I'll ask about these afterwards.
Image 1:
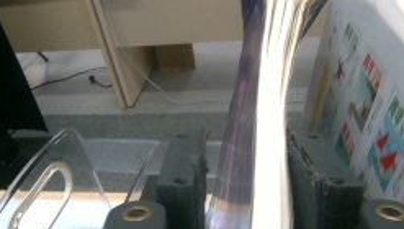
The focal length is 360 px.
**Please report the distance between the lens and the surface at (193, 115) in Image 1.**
~1.67m

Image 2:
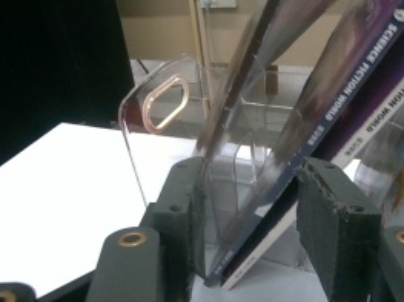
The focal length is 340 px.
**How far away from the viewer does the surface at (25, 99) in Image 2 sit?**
~1.45m

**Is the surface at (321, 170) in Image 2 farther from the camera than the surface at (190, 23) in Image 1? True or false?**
false

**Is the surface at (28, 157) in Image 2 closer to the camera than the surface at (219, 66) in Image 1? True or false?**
true

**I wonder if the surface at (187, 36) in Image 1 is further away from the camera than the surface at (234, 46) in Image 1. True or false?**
false

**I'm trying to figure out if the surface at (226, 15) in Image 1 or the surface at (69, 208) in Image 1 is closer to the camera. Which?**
the surface at (69, 208) in Image 1

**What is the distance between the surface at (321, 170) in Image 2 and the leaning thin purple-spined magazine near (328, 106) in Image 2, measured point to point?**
~0.06m

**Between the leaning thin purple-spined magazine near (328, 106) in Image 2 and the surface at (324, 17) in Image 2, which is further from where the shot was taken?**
the surface at (324, 17) in Image 2

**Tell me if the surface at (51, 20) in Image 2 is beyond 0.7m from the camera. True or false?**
true

